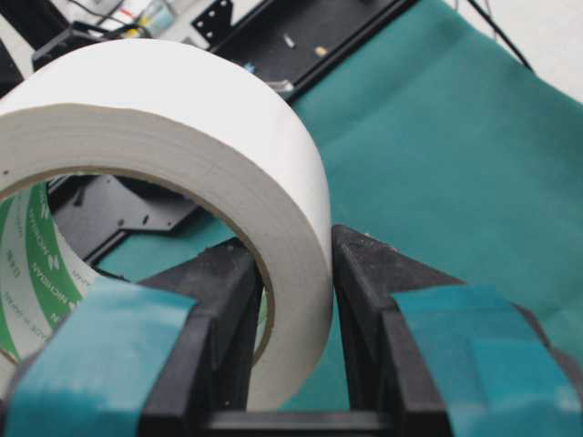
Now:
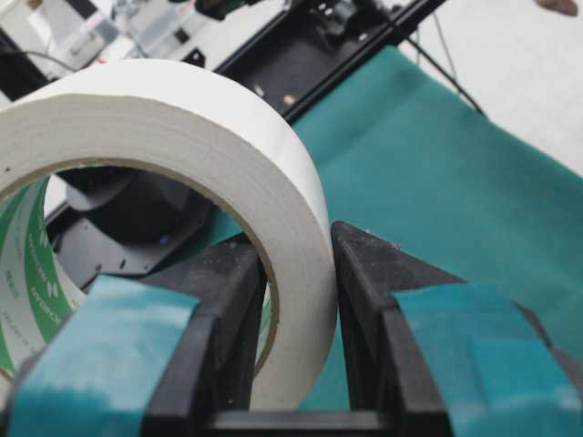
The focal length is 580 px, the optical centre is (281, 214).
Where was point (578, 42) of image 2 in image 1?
out of view
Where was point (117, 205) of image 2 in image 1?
hidden
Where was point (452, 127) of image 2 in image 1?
[495, 82]
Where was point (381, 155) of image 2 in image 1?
[418, 111]
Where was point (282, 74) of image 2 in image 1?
[314, 23]
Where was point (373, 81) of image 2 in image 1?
[411, 32]
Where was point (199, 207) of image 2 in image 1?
hidden
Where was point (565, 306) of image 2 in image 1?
out of view
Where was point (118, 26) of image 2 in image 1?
out of view
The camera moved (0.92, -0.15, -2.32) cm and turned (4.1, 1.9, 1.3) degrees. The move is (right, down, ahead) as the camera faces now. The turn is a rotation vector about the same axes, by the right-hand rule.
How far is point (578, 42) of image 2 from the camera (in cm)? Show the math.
In image 1: out of view, so can't triangulate
Estimated depth ≈ 62.1 cm
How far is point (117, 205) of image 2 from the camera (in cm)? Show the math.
In image 1: hidden, so can't triangulate
Estimated depth ≈ 61.4 cm
